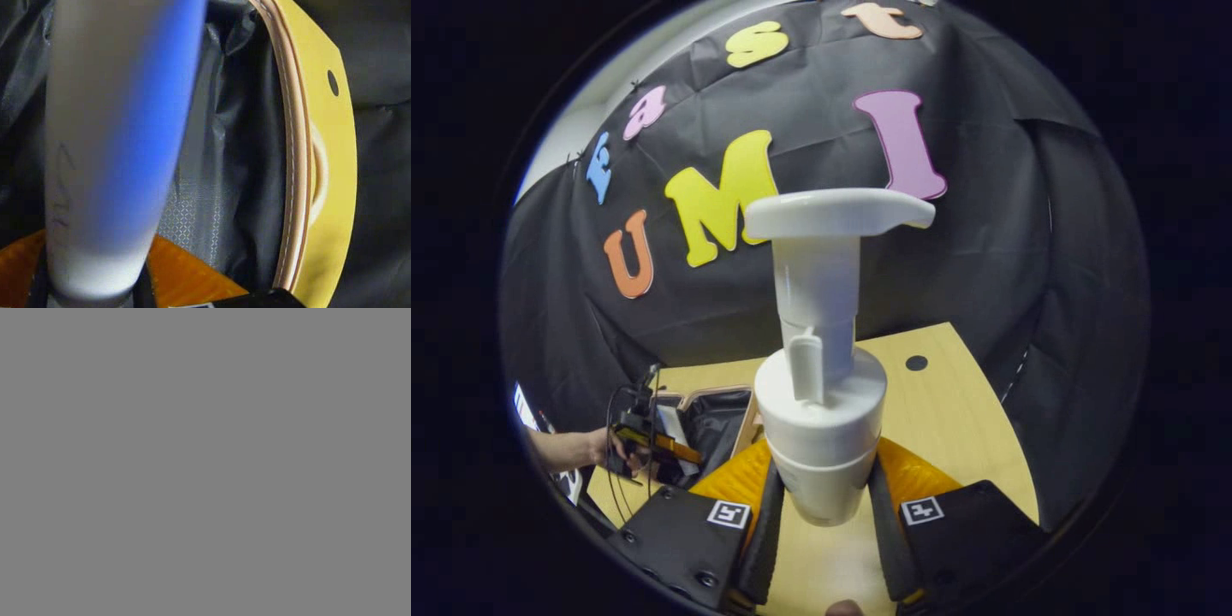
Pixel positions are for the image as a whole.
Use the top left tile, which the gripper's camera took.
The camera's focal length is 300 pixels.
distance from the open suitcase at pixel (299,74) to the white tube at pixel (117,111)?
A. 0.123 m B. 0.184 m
B
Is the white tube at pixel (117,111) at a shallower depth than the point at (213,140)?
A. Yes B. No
A
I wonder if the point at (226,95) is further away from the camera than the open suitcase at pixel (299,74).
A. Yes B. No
A
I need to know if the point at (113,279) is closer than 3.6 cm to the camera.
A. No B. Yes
A
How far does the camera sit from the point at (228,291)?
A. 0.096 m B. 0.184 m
A
